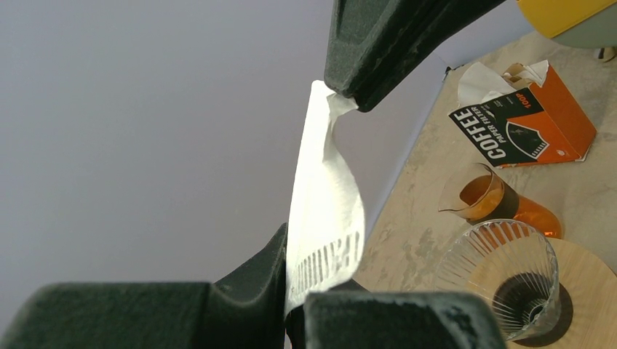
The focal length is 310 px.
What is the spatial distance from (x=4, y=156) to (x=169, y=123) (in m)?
0.26

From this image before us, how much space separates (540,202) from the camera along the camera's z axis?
0.44m

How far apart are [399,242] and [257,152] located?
0.36 metres

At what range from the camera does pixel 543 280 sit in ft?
0.77

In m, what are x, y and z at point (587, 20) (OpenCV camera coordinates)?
(0.383, -0.219, 0.433)

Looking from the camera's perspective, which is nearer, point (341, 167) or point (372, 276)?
point (341, 167)

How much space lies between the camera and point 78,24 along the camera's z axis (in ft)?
1.83

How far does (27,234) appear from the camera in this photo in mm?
525

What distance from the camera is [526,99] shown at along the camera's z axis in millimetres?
401

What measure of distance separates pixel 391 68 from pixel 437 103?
858 millimetres

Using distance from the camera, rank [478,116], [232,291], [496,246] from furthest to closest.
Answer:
[478,116]
[496,246]
[232,291]

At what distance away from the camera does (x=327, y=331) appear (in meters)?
0.03

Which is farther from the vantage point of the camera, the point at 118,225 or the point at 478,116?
the point at 118,225

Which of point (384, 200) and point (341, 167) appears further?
point (384, 200)

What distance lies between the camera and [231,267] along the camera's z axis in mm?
661

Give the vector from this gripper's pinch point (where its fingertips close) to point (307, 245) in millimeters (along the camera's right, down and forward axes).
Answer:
(6, -6, -63)

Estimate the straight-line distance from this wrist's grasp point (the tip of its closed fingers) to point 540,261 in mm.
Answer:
199

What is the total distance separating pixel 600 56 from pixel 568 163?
7.62 inches

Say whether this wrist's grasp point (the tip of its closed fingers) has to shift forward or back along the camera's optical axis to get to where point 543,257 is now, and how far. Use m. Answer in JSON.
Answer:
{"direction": "forward", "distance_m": 0.075}

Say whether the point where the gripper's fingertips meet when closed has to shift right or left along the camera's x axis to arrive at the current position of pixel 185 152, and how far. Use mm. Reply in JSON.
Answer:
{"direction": "left", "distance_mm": 253}

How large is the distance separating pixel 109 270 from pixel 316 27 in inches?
27.82

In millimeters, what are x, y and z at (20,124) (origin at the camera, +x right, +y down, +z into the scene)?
(-491, -88, 518)

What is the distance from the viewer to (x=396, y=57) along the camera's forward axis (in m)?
0.08

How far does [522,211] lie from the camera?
0.37 m

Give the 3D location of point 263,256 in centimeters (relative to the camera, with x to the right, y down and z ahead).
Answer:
(-1.7, 2.7, 10.7)

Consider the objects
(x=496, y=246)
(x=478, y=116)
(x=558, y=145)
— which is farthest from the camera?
(x=478, y=116)

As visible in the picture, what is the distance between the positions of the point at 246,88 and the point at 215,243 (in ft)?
1.13
